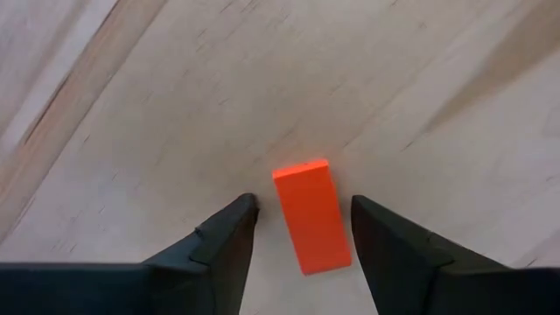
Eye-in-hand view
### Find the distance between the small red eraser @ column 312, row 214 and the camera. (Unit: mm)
I'd say 96 millimetres.

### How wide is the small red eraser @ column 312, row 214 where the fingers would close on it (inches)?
It's about 0.7 inches across.

